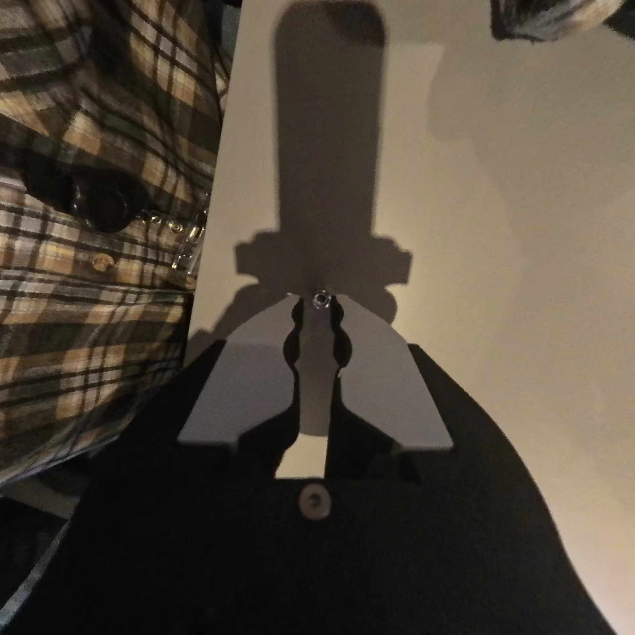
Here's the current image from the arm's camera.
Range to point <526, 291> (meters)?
The depth of point <526, 291> is 0.145 meters.
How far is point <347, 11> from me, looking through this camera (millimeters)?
The z-distance from the camera to point <347, 11> is 109 millimeters.
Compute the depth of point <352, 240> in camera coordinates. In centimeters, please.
The estimated depth of point <352, 240> from the camera is 14.0 centimeters.
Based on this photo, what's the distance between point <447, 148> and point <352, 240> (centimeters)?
Point <447, 148> and point <352, 240> sit about 5.9 centimeters from each other.
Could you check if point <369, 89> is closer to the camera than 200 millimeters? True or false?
True.
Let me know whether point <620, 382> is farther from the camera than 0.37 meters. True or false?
False.
